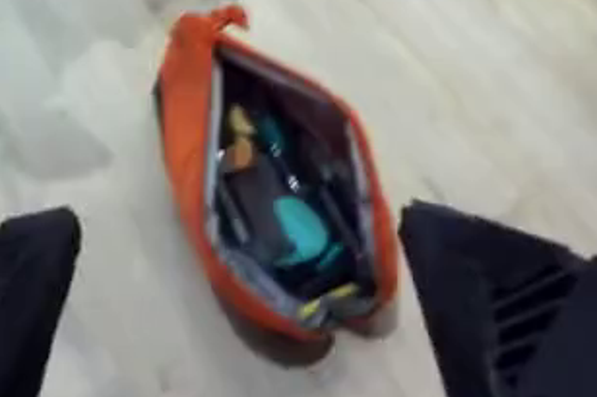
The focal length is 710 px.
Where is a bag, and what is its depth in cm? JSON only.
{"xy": [285, 212], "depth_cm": 42.3}
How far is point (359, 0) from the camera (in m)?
0.546
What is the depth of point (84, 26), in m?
0.548
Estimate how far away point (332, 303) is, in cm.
39.2
